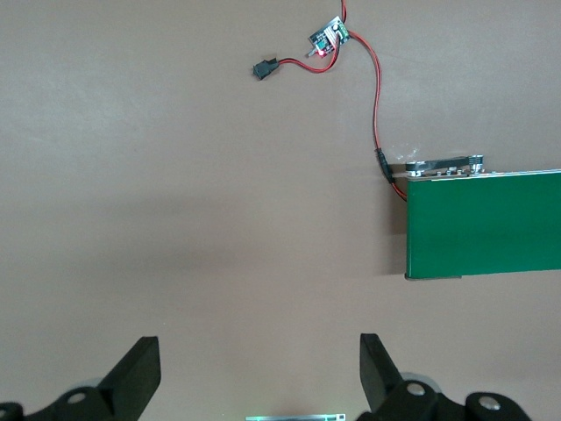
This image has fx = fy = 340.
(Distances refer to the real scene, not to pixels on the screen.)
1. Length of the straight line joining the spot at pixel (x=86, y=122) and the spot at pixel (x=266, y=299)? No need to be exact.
around 415 millimetres
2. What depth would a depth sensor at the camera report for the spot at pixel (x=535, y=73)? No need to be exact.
around 506 millimetres
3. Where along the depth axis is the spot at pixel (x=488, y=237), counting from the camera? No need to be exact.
around 493 millimetres
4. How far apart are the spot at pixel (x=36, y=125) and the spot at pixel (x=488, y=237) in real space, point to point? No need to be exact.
around 718 millimetres
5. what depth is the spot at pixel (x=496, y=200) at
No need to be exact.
around 482 millimetres
